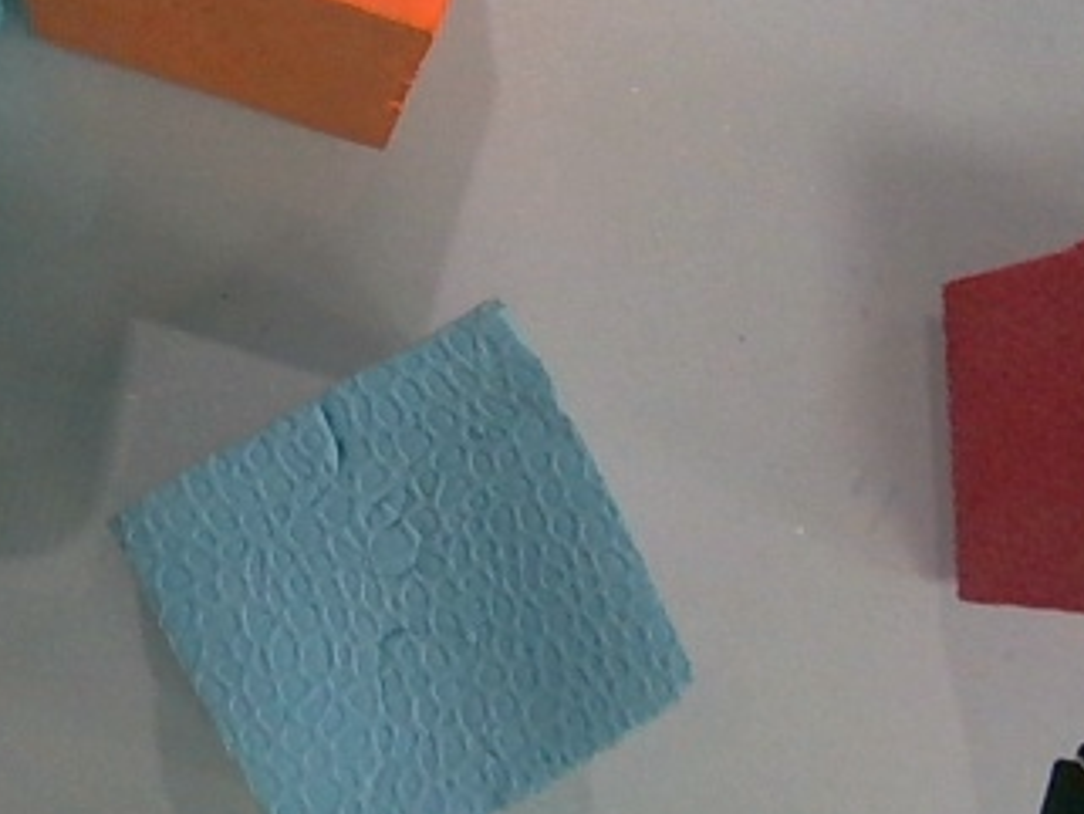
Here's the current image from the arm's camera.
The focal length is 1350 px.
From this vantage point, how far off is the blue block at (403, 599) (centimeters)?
I'd say 17.0 centimeters.
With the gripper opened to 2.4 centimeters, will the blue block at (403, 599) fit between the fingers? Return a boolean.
false
